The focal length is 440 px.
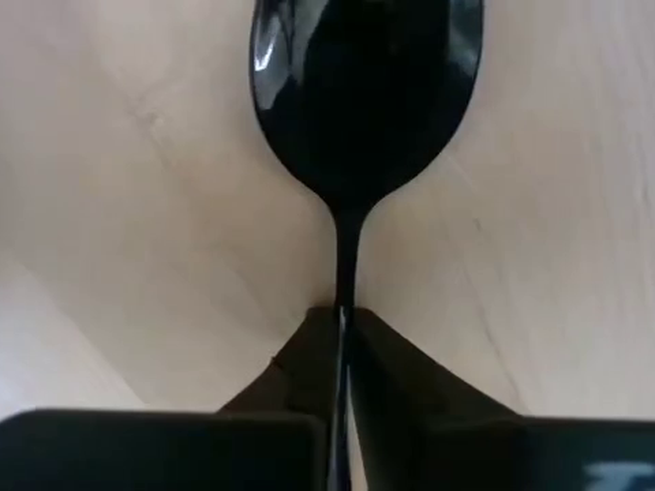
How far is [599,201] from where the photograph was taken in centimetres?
9.7

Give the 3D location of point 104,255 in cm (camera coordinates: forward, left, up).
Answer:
(10.4, 5.4, -0.3)

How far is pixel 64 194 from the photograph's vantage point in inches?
3.84

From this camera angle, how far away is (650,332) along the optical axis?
0.359 feet

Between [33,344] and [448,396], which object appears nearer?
[448,396]

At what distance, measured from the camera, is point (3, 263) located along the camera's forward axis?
0.342ft

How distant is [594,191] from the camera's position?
9.7 centimetres

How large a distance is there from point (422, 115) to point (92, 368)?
10.6cm

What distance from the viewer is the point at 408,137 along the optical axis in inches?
3.55

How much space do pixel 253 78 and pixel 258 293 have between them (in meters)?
0.049

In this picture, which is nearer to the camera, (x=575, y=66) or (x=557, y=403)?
(x=575, y=66)

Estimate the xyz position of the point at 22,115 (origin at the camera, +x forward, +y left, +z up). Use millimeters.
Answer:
(91, 66, 28)

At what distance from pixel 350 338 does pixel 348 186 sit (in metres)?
0.033

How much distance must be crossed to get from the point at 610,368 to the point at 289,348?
86 mm

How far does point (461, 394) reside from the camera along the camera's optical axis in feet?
0.210

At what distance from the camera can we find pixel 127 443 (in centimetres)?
3.4

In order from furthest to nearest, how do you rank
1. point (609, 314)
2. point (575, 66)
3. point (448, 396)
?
point (609, 314) → point (575, 66) → point (448, 396)

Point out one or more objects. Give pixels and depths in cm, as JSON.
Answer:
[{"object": "dark spoon", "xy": [366, 82], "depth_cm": 8.6}]
